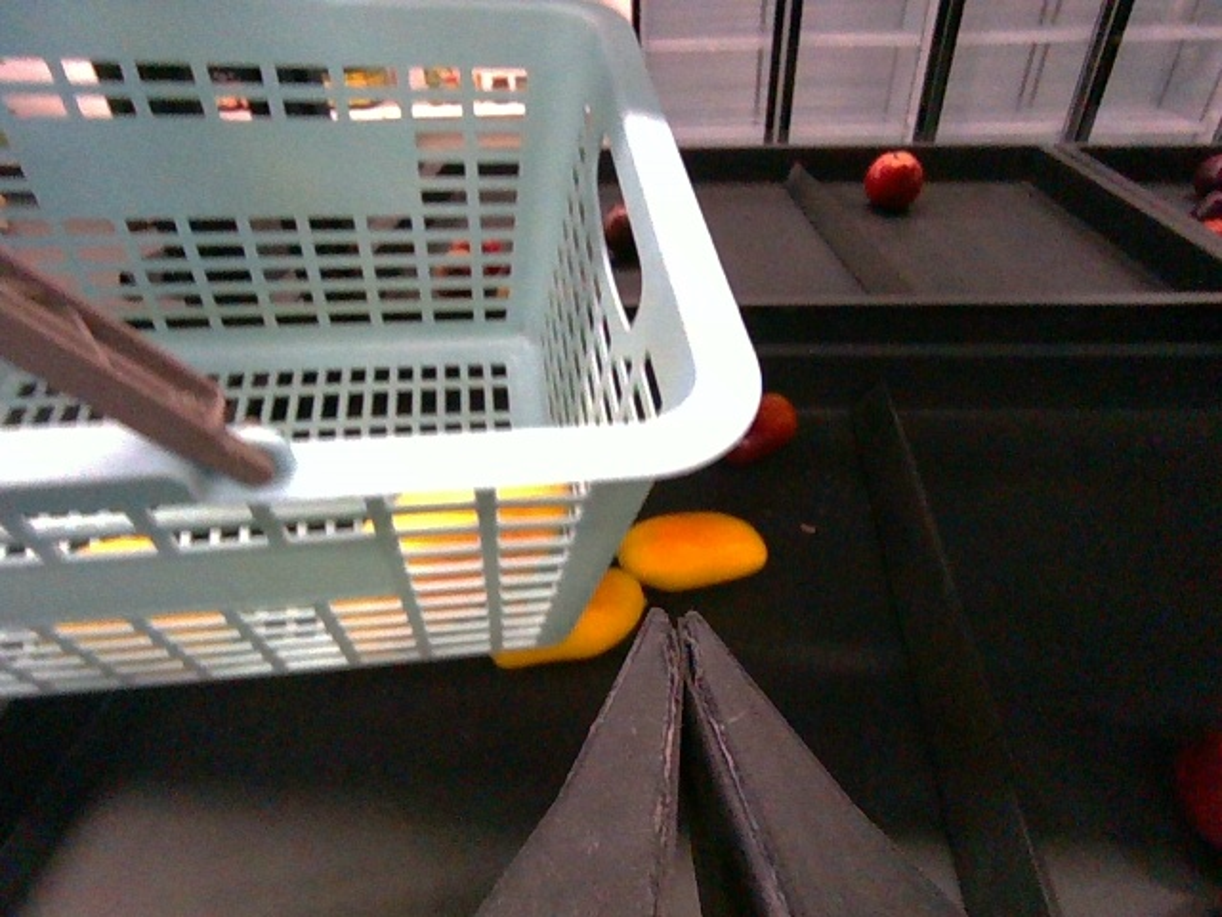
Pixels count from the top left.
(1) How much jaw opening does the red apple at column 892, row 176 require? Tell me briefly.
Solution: I'd estimate 9.1 centimetres.
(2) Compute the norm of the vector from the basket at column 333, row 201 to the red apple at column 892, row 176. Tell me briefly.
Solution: The distance is about 111.1 centimetres.
